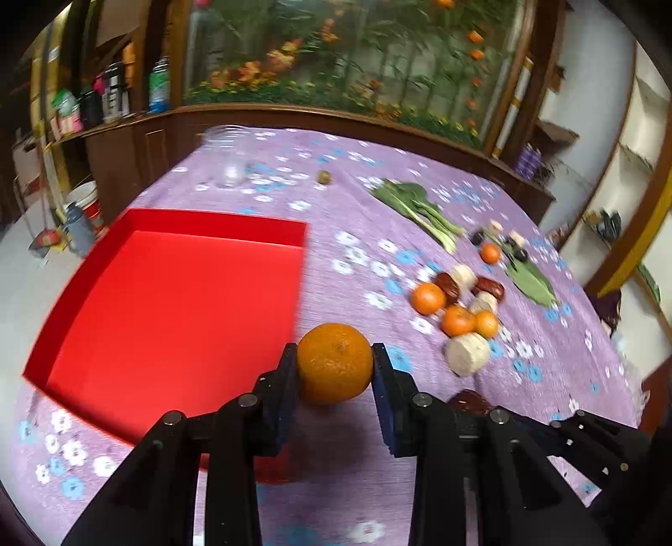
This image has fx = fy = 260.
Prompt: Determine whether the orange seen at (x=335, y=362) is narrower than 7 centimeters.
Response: Yes.

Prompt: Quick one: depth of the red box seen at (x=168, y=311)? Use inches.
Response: About 7.7 inches from the camera.

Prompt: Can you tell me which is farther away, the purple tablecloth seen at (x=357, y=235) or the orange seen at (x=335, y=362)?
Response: Farther: the purple tablecloth

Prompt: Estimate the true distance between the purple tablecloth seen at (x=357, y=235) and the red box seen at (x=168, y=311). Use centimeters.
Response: Around 23.4 centimeters.

